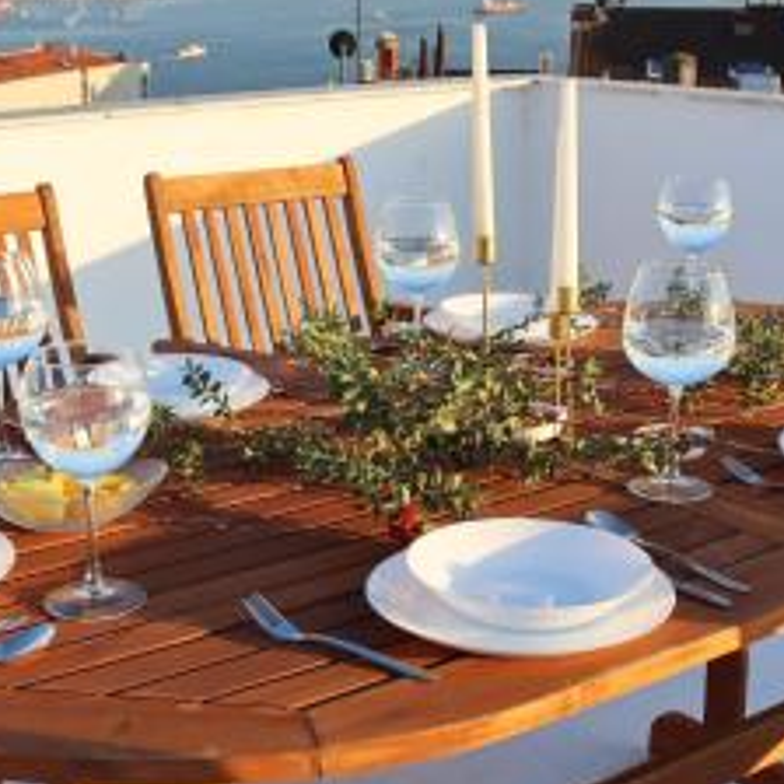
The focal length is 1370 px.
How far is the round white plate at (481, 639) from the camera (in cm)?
115.4
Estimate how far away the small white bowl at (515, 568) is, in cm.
124.3
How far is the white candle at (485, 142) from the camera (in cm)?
164.1
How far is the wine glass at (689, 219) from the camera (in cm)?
202.9
